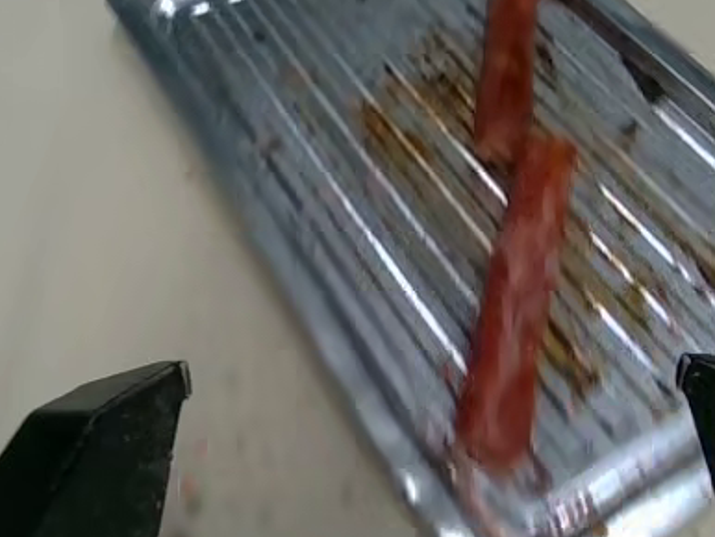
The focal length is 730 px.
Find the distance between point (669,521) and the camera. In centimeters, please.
15.2

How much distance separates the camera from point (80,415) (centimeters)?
7.5

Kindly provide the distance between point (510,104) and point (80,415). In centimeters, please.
17.1

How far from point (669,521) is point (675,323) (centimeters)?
5.4

